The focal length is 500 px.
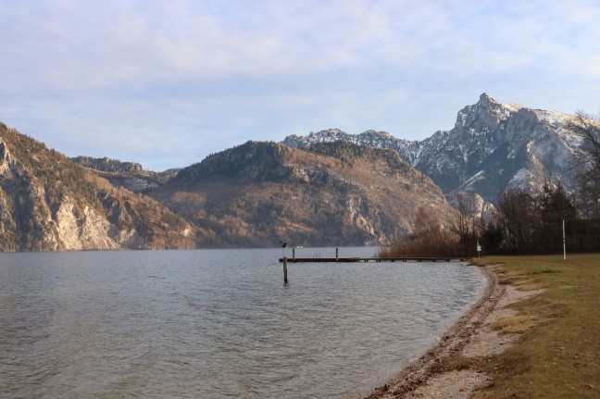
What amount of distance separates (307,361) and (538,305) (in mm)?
16481

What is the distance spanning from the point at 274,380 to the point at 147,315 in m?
28.5

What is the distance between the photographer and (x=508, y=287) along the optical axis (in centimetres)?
5088

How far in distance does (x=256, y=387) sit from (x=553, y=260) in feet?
217

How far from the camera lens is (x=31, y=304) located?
60531 millimetres

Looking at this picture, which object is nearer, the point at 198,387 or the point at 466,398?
the point at 466,398

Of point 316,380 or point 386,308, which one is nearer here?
point 316,380

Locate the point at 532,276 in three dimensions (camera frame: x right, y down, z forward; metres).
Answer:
(24.72, 8.16, 53.44)

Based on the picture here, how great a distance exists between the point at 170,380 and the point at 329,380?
7.84 m

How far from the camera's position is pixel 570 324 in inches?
965

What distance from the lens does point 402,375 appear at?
23078 mm

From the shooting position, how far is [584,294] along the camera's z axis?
33.8 m

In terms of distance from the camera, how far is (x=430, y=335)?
32688mm

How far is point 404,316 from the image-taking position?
41406 mm

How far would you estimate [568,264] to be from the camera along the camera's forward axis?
6284 centimetres

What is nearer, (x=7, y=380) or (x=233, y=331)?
(x=7, y=380)

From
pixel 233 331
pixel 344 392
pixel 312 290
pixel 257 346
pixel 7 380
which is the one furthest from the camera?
pixel 312 290

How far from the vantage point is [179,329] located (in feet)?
131

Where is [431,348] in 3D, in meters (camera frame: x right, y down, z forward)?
(7.43, 8.40, 28.36)

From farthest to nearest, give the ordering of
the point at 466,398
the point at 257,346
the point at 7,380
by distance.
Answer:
1. the point at 257,346
2. the point at 7,380
3. the point at 466,398

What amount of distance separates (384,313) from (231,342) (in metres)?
15.3

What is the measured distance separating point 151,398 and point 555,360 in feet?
54.1

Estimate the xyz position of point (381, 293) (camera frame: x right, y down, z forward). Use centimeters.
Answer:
(982, 1134, 6103)
